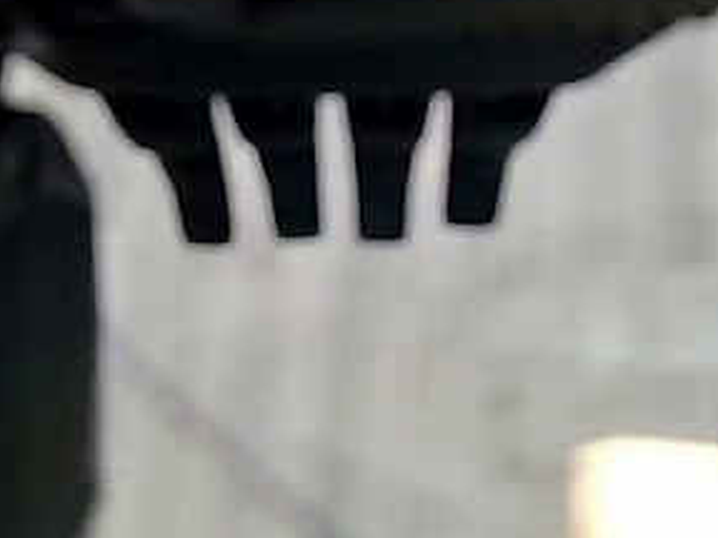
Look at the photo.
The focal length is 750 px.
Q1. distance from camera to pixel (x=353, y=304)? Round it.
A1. 76 centimetres

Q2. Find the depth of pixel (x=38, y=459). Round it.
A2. 10 centimetres

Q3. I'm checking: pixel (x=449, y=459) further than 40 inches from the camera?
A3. No

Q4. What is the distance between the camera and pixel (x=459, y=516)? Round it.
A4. 66 centimetres

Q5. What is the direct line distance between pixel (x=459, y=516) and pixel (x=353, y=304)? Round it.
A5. 22 centimetres

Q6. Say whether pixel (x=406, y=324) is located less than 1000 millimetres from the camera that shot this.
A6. Yes

